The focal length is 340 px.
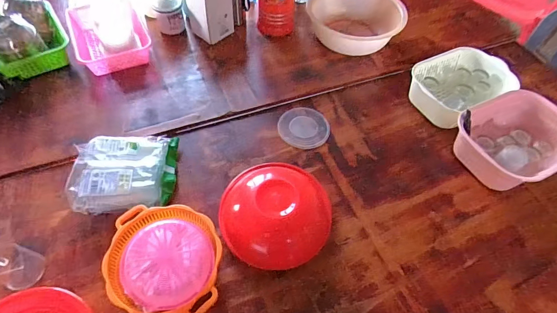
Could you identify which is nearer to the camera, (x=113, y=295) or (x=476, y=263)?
(x=113, y=295)

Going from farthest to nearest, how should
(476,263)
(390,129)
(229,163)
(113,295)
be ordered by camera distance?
(390,129)
(229,163)
(476,263)
(113,295)

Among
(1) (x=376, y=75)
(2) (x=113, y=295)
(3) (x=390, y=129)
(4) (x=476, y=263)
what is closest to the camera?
(2) (x=113, y=295)

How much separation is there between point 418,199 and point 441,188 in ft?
0.263

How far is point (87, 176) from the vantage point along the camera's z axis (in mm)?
763

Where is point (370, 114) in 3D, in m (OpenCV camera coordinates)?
(0.275, -0.127, 1.014)

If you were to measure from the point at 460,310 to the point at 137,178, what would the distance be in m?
0.755

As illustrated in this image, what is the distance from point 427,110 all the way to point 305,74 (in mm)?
369

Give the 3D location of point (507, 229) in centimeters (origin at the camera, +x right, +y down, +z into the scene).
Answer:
(50.9, 16.2, 75.2)

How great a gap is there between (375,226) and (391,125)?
0.329 metres

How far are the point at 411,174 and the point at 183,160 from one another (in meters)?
0.600

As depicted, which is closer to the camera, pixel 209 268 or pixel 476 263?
pixel 209 268

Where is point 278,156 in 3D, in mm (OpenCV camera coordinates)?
(-1, -1, 894)

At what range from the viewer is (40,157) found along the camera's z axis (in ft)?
2.840

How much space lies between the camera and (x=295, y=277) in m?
0.719

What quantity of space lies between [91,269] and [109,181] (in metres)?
0.189

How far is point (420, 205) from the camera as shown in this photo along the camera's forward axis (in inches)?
32.23

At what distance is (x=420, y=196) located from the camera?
32.79 inches

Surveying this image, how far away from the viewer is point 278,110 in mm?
979

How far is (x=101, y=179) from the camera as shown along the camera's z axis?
760 mm

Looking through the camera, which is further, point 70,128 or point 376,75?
point 376,75

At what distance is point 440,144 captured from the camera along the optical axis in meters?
0.908

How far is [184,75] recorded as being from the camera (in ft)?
3.434
